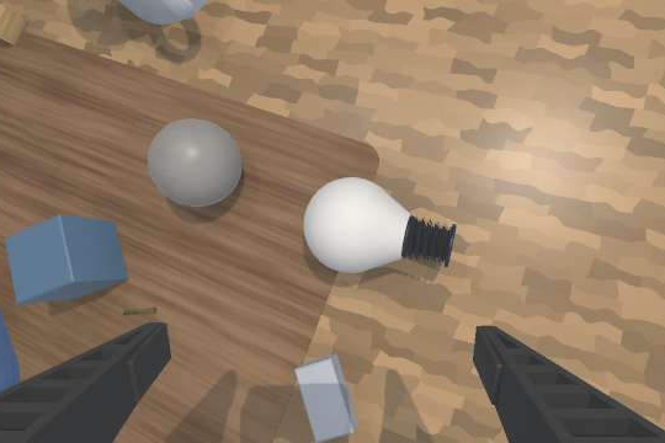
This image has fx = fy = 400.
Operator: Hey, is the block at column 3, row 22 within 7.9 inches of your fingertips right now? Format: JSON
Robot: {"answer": false}
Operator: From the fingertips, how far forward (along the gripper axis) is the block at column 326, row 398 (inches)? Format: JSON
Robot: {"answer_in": 4.0}
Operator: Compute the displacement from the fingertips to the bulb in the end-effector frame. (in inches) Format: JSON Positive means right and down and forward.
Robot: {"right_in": 0.6, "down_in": 0.0, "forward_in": 4.0}
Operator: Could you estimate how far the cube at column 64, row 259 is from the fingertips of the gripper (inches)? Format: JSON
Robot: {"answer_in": 8.9}
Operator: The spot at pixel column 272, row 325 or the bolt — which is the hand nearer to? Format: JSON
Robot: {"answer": "spot at pixel column 272, row 325"}
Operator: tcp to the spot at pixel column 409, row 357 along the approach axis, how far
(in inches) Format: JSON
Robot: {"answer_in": 4.6}
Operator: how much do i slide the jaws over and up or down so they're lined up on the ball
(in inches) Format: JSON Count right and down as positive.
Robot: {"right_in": -3.4, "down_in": -1.2}
